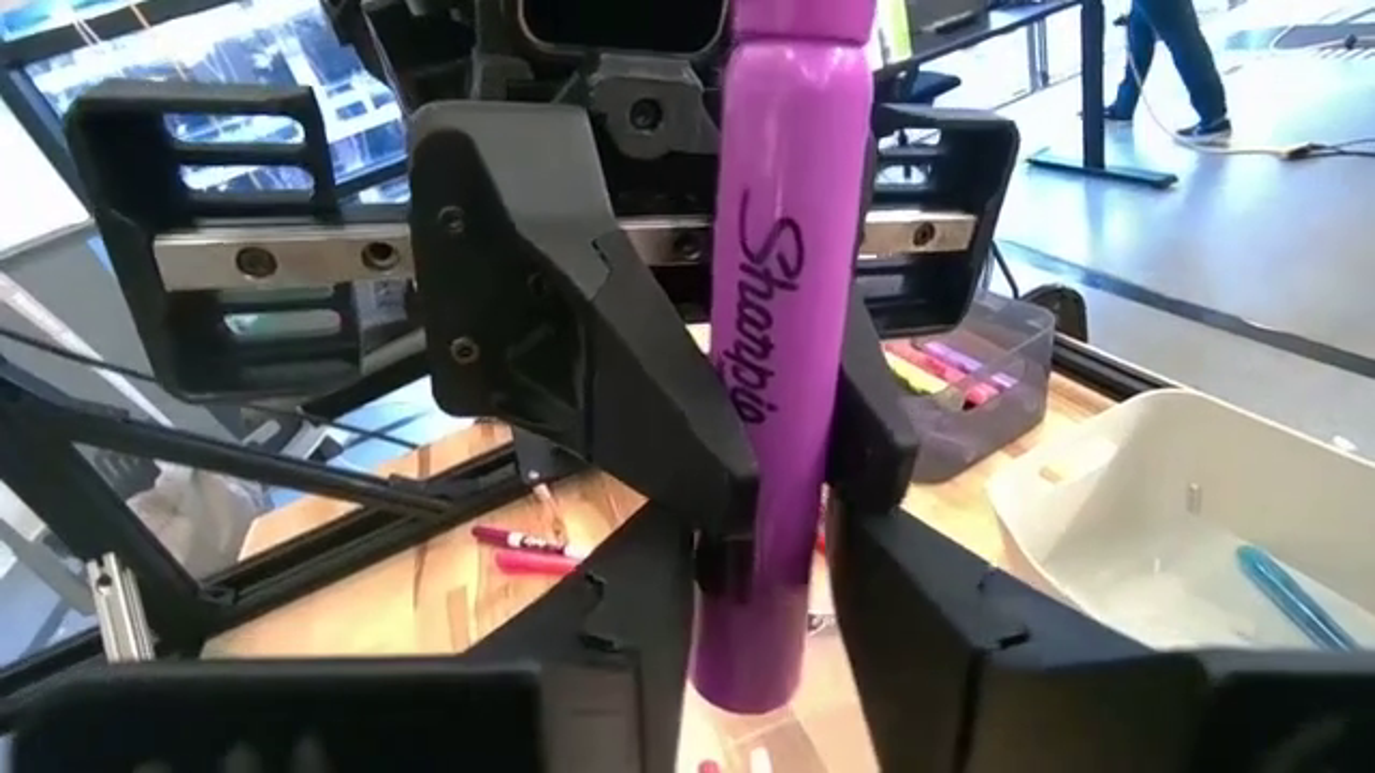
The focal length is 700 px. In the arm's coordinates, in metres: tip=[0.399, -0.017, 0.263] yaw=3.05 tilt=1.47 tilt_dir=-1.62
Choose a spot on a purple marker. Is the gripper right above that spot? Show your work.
Purple marker: at (800, 82)
Spot straight below the gripper: (769, 505)
Gap right in the picture ~ 0.019 m
Gap up in the picture ~ -0.010 m, ignoring height (the point only appears above the landing spot because of the viewpoint)
Picture right, in the arm's axes = (cos(yaw), sin(yaw)) = (cos(3.05), sin(3.05)) = (-0.996, 0.091)
Picture up, in the arm's axes = (-sin(yaw), cos(yaw)) = (-0.091, -0.996)
Move = gap right * picture right + gap up * picture up = 0.019 * (-0.996, 0.091) + (-0.010) * (-0.091, -0.996) = (-0.018, 0.012) m
Target = tip + move = (0.399, -0.017) + (-0.018, 0.012) = (0.381, -0.005) m
Length of the move = sqrt((-0.018)**2 + 0.012**2) = 0.022 m
Lined up (within 0.02 m)? 0.022 >= 0.02, so no
